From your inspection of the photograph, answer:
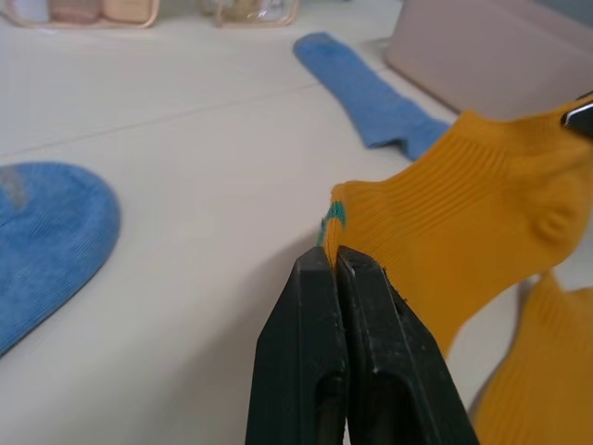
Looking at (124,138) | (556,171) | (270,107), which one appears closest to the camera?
(556,171)

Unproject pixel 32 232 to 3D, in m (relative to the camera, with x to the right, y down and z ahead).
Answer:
(-0.111, 0.005, 0.155)

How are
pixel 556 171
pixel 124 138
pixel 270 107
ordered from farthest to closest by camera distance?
pixel 270 107 > pixel 124 138 > pixel 556 171

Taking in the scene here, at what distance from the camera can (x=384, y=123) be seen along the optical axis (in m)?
0.318

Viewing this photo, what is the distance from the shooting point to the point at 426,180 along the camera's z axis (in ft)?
0.475

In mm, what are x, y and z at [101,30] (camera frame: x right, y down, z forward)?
(-168, -168, 319)

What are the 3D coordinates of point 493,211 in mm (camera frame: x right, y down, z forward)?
(86, -4, 154)

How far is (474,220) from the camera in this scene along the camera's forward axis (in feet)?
0.501

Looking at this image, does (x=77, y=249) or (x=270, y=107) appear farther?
(x=270, y=107)

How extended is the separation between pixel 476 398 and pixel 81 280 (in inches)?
7.20

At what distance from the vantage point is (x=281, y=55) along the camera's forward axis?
1.248 ft

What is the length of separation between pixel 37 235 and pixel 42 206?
1.5 centimetres

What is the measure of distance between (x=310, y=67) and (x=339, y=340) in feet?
1.158

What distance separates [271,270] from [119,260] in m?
0.070

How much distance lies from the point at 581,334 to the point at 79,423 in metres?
0.239

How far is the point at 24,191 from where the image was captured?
0.164 metres

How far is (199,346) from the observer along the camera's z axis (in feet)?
0.484

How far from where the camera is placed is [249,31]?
40.7 centimetres

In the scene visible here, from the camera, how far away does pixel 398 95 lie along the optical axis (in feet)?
1.198

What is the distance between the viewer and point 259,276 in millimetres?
177

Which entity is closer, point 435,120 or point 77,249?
point 77,249

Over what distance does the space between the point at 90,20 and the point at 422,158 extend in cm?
31.3

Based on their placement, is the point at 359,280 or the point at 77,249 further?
the point at 77,249
